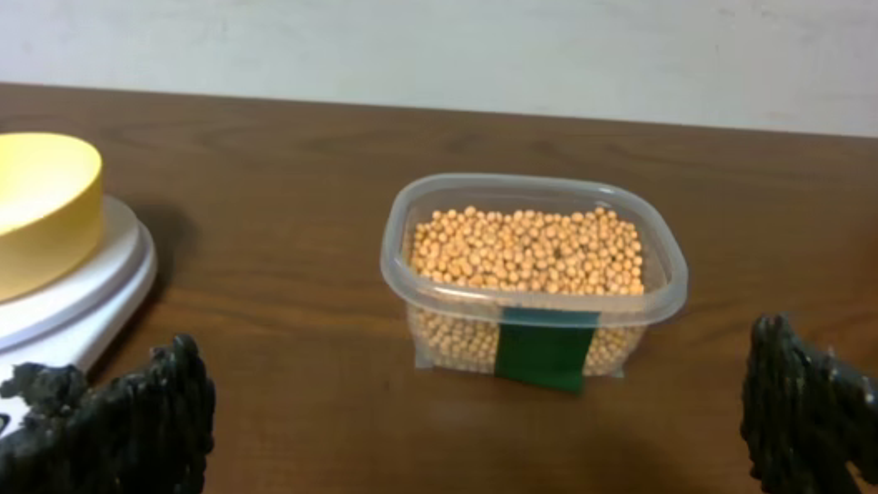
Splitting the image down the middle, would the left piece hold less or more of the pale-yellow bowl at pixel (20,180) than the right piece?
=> more
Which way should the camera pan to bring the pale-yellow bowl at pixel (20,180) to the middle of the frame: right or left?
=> left
